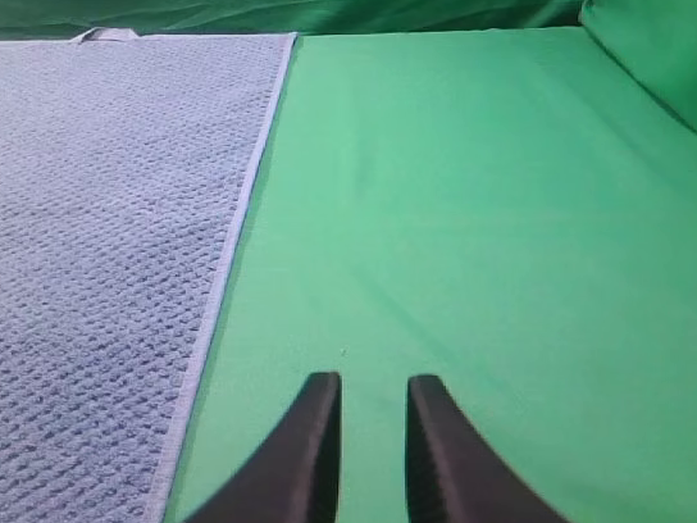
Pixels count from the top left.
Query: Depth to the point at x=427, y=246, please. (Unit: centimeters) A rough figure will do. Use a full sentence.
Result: The point at x=427, y=246 is at a depth of 40 centimeters.
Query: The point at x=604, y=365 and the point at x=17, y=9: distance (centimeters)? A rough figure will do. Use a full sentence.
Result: As the crow flies, the point at x=604, y=365 to the point at x=17, y=9 is 71 centimeters.
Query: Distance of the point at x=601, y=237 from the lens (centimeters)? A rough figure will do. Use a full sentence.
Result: From the viewpoint of this photo, the point at x=601, y=237 is 40 centimeters away.
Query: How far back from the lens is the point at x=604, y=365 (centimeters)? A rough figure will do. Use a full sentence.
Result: In camera coordinates, the point at x=604, y=365 has a depth of 33 centimeters.
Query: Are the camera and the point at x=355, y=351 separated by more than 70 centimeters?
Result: no
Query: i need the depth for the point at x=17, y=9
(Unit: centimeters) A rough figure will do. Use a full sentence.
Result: The point at x=17, y=9 appears at a camera distance of 80 centimeters.
